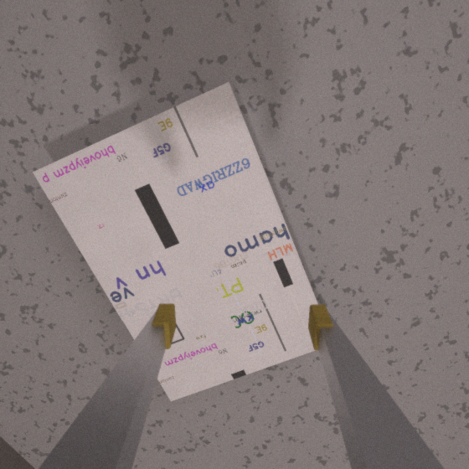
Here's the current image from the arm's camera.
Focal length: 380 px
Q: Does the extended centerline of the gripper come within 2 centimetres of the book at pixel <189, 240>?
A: No.
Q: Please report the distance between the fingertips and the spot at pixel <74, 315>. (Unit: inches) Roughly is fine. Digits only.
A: 8
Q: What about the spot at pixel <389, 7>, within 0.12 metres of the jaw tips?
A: No.
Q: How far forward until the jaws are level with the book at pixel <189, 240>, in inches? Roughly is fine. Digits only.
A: 4
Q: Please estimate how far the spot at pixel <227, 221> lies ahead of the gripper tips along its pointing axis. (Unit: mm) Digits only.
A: 100
